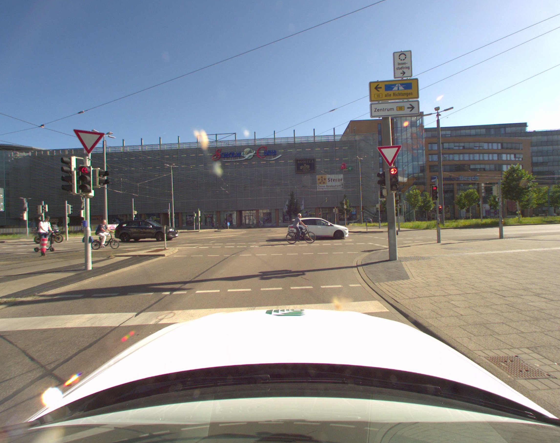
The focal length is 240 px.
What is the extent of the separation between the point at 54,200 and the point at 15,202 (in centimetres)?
1174

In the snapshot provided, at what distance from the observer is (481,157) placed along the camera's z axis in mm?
67050

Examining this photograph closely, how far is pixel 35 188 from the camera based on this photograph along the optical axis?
224 feet

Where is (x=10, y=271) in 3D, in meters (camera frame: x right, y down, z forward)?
(-8.40, 1.53, 7.45)

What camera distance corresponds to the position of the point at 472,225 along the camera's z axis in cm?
2412

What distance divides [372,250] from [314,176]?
5328 centimetres

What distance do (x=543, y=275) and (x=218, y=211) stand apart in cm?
6373

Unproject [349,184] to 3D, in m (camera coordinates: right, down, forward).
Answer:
(18.05, -9.63, 61.94)

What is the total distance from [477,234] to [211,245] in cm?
1835

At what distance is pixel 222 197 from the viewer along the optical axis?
209 ft

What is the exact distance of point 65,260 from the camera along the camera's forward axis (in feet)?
31.5

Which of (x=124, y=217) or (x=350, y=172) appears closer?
(x=350, y=172)

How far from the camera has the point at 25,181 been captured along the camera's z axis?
69894 mm

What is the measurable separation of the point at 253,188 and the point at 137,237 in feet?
151

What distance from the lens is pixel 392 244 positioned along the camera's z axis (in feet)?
42.2

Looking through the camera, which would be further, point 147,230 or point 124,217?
point 124,217

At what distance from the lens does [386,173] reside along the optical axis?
220ft

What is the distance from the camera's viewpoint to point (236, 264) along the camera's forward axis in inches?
323

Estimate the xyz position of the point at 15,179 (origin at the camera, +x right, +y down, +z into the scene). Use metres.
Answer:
(-75.01, -11.66, 67.46)

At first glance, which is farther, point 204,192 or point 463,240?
point 204,192

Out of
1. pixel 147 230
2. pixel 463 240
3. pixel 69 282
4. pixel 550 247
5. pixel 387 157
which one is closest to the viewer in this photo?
pixel 69 282

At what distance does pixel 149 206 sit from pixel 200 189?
14.9 meters

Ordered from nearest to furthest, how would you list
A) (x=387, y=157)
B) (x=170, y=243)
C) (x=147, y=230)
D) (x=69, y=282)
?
1. (x=69, y=282)
2. (x=387, y=157)
3. (x=170, y=243)
4. (x=147, y=230)
